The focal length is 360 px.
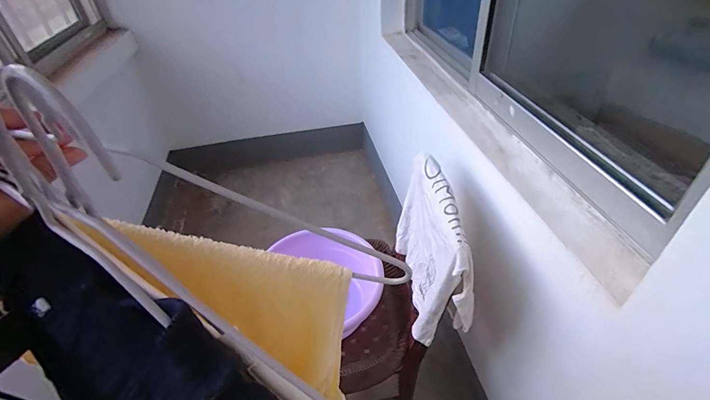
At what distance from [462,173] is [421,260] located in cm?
33.4

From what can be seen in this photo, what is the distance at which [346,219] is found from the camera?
2.123 metres

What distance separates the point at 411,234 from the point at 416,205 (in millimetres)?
97

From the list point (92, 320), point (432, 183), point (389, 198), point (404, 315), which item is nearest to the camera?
point (92, 320)

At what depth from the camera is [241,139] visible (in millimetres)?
2365

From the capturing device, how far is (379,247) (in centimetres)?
122.0

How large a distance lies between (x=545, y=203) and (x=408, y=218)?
38.3cm

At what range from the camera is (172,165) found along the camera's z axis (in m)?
2.316

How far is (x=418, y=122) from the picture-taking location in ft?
7.787

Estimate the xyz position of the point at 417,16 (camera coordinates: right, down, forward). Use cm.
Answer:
(29.1, -84.7, 166.6)

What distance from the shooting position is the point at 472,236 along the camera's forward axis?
103.4 cm

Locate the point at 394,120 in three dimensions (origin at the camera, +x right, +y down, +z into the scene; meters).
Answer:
(0.266, -0.541, 2.440)

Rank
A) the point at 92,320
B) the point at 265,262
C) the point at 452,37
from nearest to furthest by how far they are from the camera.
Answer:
the point at 92,320
the point at 265,262
the point at 452,37

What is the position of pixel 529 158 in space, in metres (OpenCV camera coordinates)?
(0.417, -0.099, 0.858)

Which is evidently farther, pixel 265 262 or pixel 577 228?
pixel 577 228

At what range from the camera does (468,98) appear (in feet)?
3.633

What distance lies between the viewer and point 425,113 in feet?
7.584

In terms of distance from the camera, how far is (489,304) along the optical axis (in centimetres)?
101.2

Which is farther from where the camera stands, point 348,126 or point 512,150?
point 348,126

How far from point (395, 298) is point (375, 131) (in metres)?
1.589

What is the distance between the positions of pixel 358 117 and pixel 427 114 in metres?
0.483

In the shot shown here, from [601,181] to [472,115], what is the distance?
1.297 ft

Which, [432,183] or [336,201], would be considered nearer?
[432,183]
